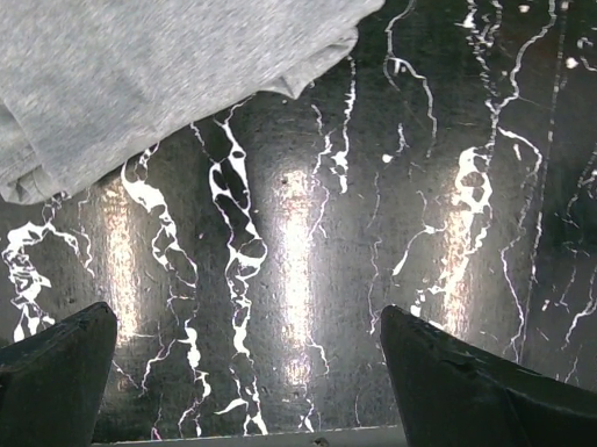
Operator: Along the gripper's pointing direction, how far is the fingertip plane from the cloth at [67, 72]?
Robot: 0.153 m
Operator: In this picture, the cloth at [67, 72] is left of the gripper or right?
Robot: Left
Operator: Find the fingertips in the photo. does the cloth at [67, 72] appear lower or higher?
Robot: Higher
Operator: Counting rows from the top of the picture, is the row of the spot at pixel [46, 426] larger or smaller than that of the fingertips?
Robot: Larger
